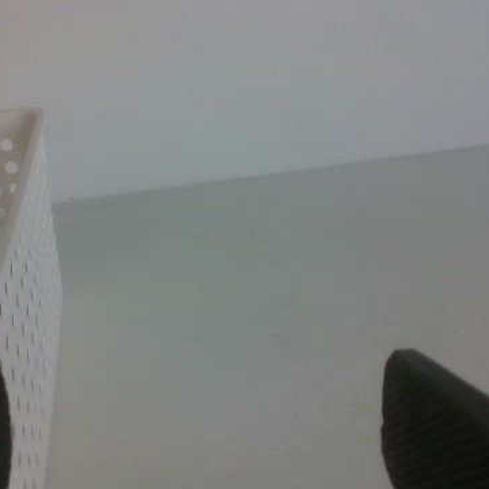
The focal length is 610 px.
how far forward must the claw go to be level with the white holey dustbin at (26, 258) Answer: Approximately 0.183 m.
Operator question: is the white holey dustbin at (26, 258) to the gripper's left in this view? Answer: Yes.
